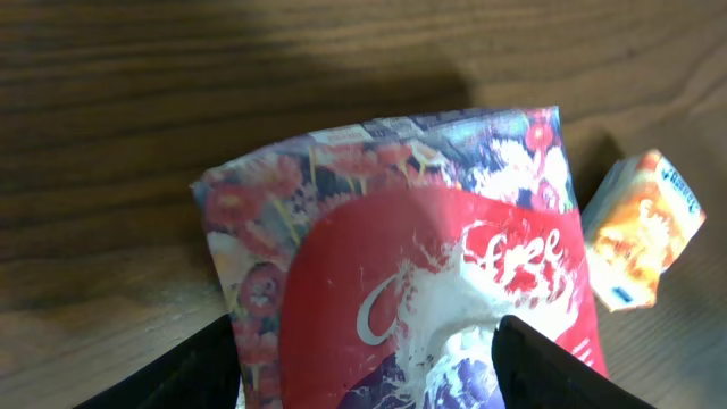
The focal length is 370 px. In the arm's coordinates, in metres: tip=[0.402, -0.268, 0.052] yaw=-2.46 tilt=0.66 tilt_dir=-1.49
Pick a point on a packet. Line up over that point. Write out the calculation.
Packet: pixel (392, 223)
Going straight down, the gripper lands at: (363, 335)
Offset right in the picture ≈ 0.004 m
Offset up in the picture ≈ 0.029 m
Picture right, in the arm's axes = (cos(yaw), sin(yaw)) = (cos(-2.46), sin(-2.46)) = (-0.777, -0.630)
Picture up, in the arm's axes = (-sin(yaw), cos(yaw)) = (0.630, -0.777)
Move = offset right * picture right + offset up * picture up = 0.004 * (-0.777, -0.630) + 0.029 * (0.630, -0.777) = (0.015, -0.025) m
Target = tip + move = (0.402, -0.268) + (0.015, -0.025) = (0.417, -0.293) m
Length of the move = sqrt(0.015^2 + (-0.025)^2) = 0.029 m
Lined up already (within 0.02 m)? 0.029 >= 0.02, so no
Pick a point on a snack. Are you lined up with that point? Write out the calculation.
Snack: pixel (642, 214)
Going straight down, the gripper lands at: (363, 335)
Offset right in the picture ≈ 0.153 m
Offset up in the picture ≈ 0.037 m
Picture right, in the arm's axes = (cos(yaw), sin(yaw)) = (cos(-2.46), sin(-2.46)) = (-0.777, -0.630)
Picture up, in the arm's axes = (-sin(yaw), cos(yaw)) = (0.630, -0.777)
Move = offset right * picture right + offset up * picture up = 0.153 * (-0.777, -0.630) + 0.037 * (0.630, -0.777) = (-0.096, -0.125) m
Target = tip + move = (0.402, -0.268) + (-0.096, -0.125) = (0.306, -0.393) m
Length of the move = sqrt((-0.096)^2 + (-0.125)^2) = 0.158 m
Lined up (within 0.02 m)? 0.158 >= 0.02, so no
